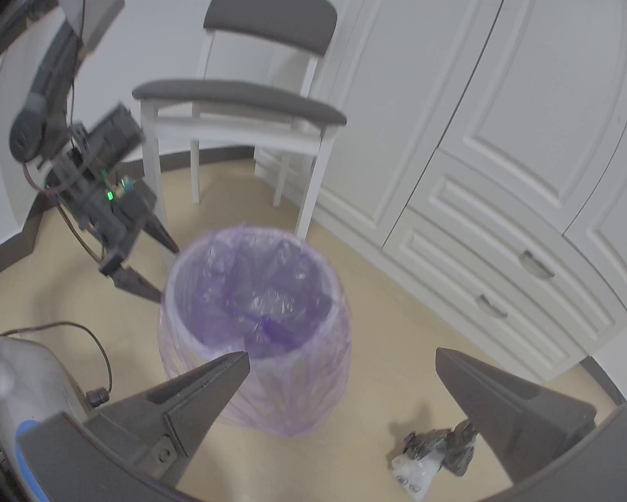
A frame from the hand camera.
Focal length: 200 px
At what distance from the camera does the spot at [301, 324] appear?
(a) 4.5 cm
(b) 8.6 cm
(c) 16.5 cm
(d) 31.8 cm
Answer:
(d) 31.8 cm
Work out how far the spot at [307, 159] is from the camera's viewpoint.
(a) 76.5 cm
(b) 33.1 cm
(c) 50.3 cm
Answer:
(a) 76.5 cm
Can you tell how far the spot at [329, 208] is from the camera?
(a) 77.6 cm
(b) 40.3 cm
(c) 20.9 cm
Answer:
(a) 77.6 cm
Depth reading at the spot at [318, 354]?
(a) 14.2 cm
(b) 21.5 cm
(c) 32.6 cm
Answer:
(b) 21.5 cm
How far is the spot at [207, 276] from where the picture was taken?
(a) 20.7 cm
(b) 29.7 cm
Answer:
(b) 29.7 cm
Estimate depth: the spot at [384, 297].
(a) 62.6 cm
(b) 34.5 cm
Answer:
(a) 62.6 cm
What depth does the camera see the spot at [380, 159] at?
(a) 56.1 cm
(b) 27.2 cm
Answer:
(a) 56.1 cm
